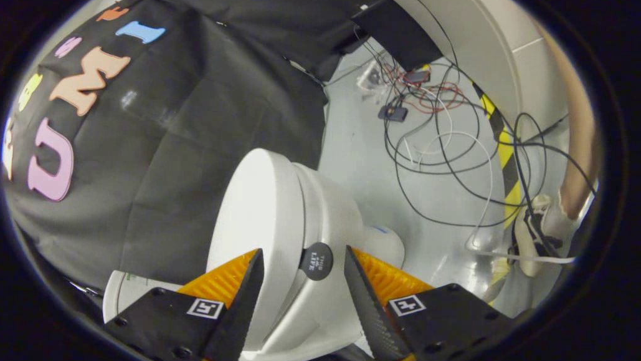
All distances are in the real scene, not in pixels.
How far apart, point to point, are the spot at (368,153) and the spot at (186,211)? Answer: 66.9 cm
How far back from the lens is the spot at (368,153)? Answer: 64.6 cm
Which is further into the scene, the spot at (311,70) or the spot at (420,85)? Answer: The spot at (311,70)
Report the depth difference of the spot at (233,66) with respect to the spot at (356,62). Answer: -19.8 cm
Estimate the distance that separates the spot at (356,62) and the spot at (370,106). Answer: 48.7 cm
